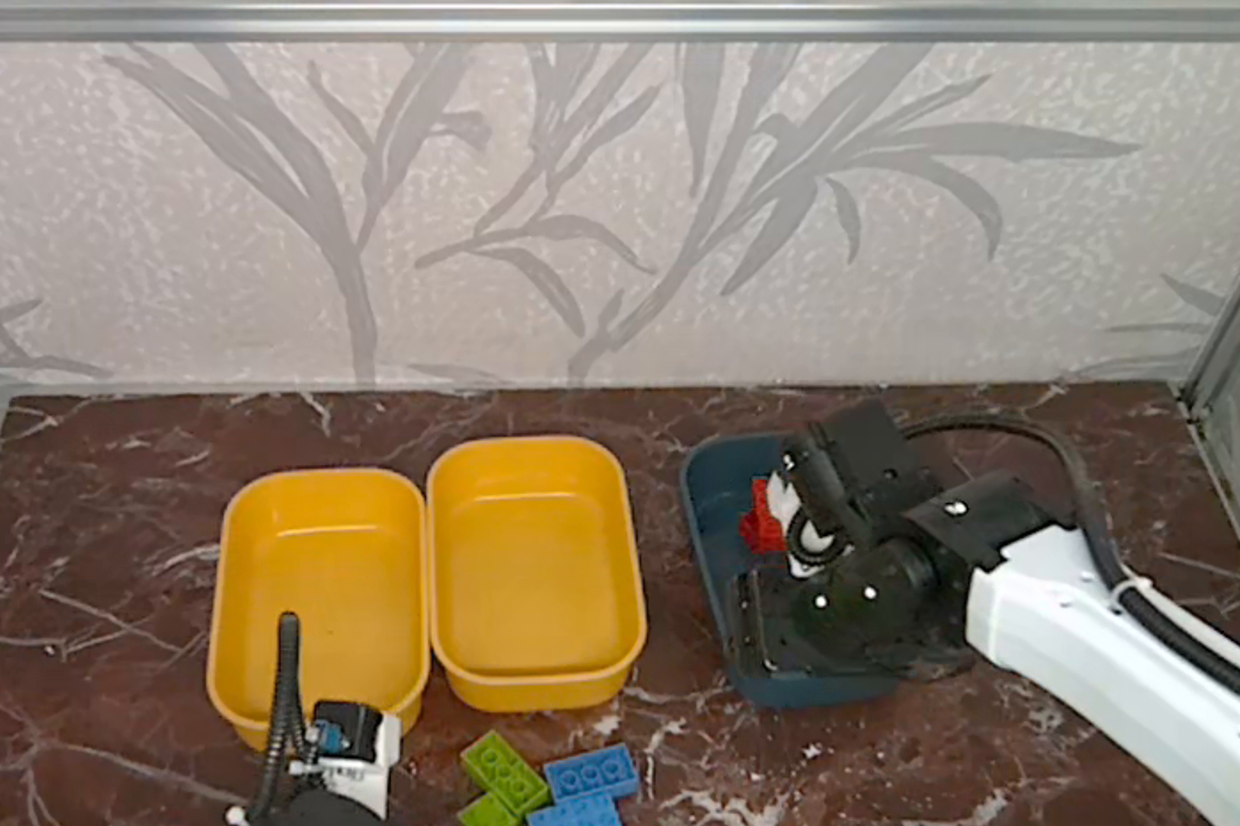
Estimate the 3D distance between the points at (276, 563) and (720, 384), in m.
0.455
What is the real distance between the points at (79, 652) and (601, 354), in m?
0.541
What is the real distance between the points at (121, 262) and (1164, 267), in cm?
93.0
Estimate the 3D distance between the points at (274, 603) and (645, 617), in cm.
31.5
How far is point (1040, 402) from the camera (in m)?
1.229
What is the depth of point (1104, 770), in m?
0.988
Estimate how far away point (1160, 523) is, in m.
1.140
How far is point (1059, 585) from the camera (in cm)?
58.6
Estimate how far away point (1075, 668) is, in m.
0.575
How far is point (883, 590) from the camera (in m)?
0.650
